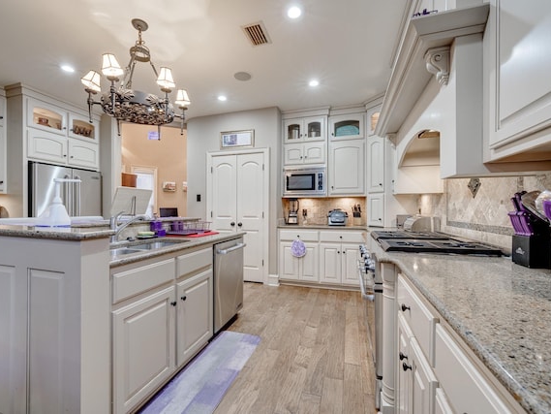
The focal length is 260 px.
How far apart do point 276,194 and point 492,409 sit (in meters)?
3.70

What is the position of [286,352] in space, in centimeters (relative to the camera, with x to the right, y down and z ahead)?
(8, 120, 219)

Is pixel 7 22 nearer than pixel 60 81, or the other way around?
pixel 7 22

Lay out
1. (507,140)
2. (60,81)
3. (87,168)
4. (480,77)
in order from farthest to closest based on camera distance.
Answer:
(87,168)
(60,81)
(480,77)
(507,140)

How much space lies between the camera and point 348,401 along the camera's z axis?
165cm

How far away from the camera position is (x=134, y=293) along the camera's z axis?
1404 mm

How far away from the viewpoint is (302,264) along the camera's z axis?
4.00 metres

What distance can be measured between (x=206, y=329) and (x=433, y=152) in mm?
2585

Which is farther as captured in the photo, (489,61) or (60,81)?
(60,81)

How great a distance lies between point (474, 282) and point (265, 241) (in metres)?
3.31

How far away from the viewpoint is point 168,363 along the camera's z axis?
5.55 ft

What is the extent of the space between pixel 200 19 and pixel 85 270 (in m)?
2.13

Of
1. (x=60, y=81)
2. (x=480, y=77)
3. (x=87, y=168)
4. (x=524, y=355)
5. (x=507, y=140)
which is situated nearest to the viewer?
(x=524, y=355)

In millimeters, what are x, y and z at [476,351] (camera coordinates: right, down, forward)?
(396, 285, 536)

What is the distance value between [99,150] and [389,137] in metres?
4.42

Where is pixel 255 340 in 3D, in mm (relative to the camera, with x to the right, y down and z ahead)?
(-186, 1196, 2358)

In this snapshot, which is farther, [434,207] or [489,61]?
[434,207]

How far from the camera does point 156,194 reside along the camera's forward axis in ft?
23.1

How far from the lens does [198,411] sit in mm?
1524

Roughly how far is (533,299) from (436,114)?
1.02 metres

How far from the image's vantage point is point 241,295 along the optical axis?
2.86m

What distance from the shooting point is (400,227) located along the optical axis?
10.8 ft

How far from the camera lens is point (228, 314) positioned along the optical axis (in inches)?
100
